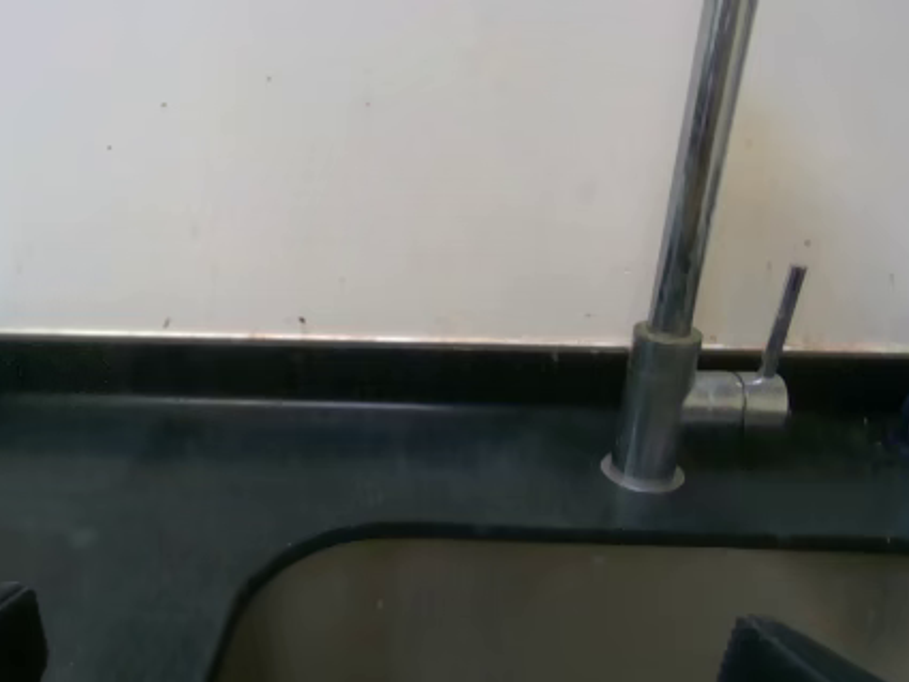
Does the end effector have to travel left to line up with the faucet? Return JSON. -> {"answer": false}
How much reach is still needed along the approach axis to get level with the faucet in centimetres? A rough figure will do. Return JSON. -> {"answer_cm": 27}
